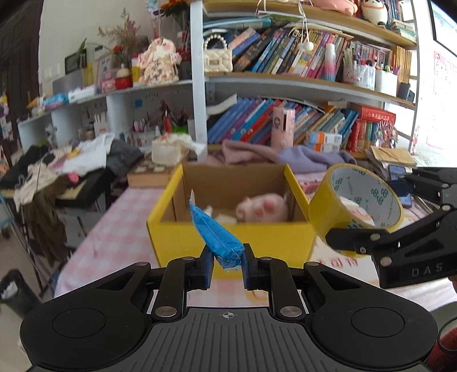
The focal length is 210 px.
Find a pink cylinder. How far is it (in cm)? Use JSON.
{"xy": [283, 128], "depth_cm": 71.1}
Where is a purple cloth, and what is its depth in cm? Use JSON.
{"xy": [302, 159], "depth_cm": 67.7}
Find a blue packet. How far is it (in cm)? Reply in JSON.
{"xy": [227, 249], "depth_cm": 12.6}
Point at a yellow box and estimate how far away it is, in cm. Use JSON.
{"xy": [221, 187], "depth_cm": 47.9}
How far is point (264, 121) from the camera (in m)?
0.789
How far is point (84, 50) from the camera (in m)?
0.767
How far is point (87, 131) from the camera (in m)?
0.926
